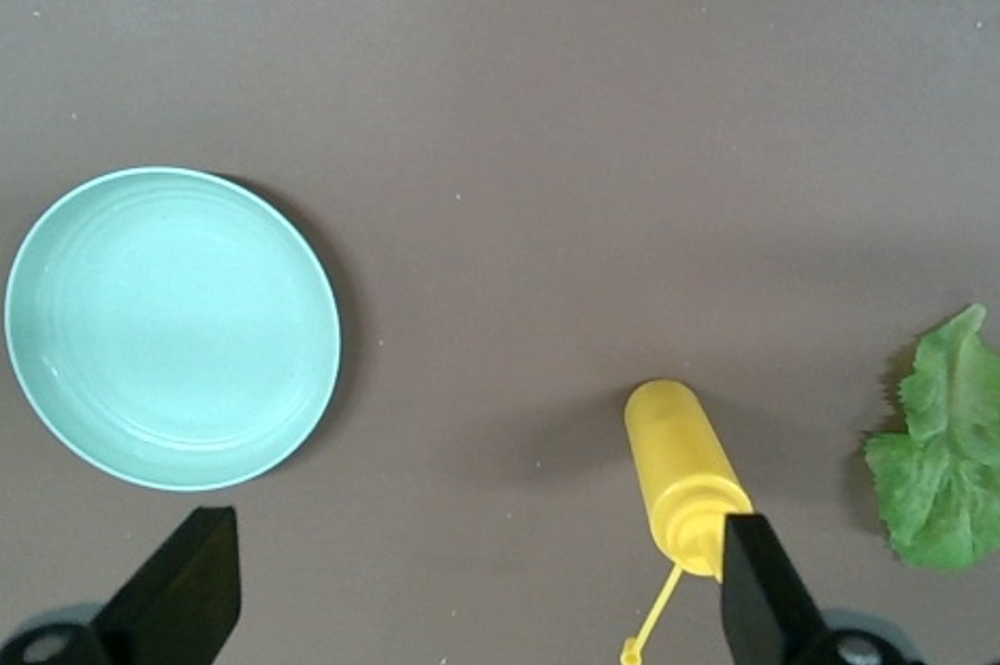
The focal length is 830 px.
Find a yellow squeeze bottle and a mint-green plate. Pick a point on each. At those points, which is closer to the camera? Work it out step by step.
Yellow squeeze bottle: at (691, 489), depth ~ 37.8 cm
Mint-green plate: at (175, 318), depth ~ 50.2 cm
Comparison: 37.8 < 50.2
Closer: yellow squeeze bottle
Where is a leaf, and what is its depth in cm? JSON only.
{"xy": [966, 482], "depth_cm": 51.0}
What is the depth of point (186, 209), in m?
0.486
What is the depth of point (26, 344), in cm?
48.9
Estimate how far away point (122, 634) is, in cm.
11.2
